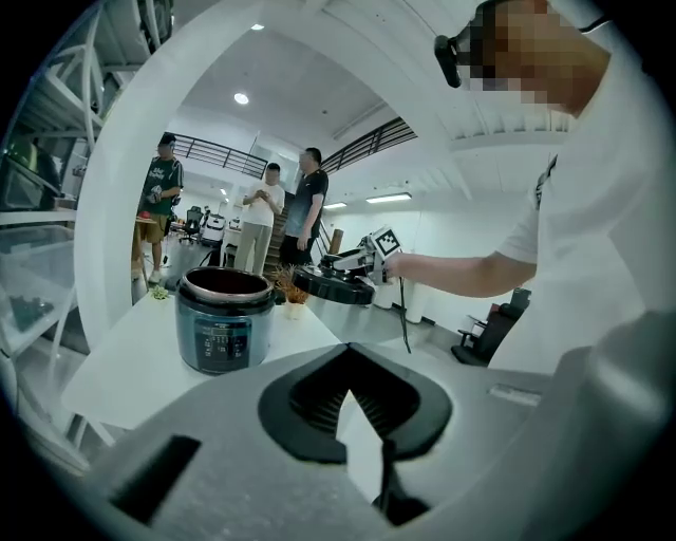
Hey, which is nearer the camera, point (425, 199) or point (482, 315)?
point (482, 315)
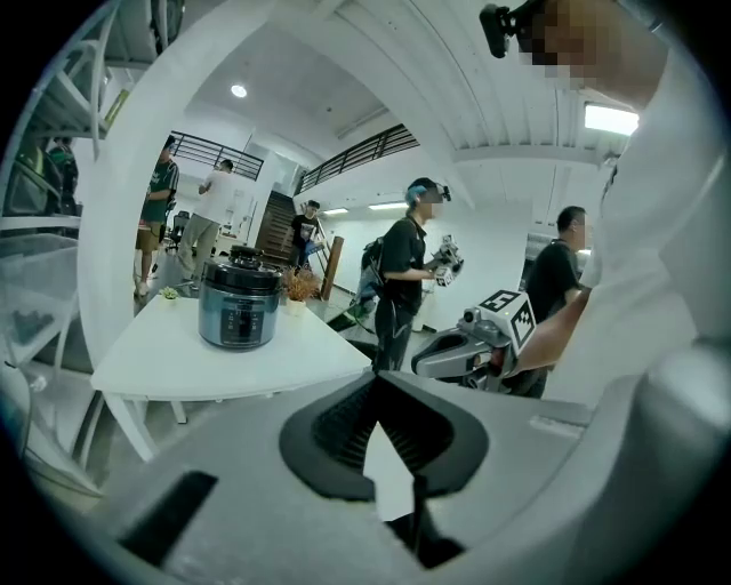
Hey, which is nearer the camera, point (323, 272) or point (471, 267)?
point (471, 267)
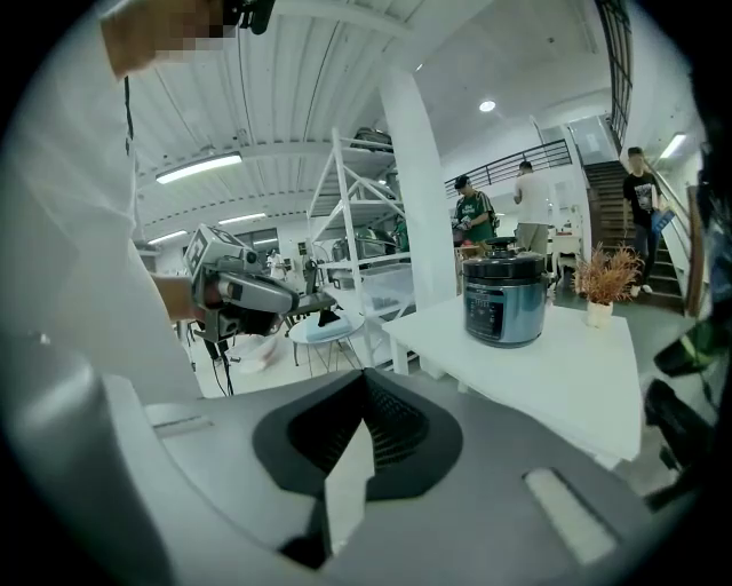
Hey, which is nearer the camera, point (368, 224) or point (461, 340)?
point (461, 340)
